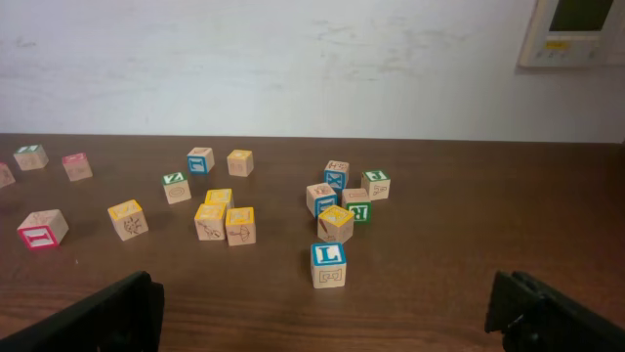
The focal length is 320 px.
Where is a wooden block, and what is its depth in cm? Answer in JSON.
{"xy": [127, 215], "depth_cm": 36.1}
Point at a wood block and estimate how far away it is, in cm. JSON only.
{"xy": [211, 211], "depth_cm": 36.6}
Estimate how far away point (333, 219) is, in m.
0.35
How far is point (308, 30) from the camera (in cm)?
53.5
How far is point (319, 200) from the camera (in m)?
0.39
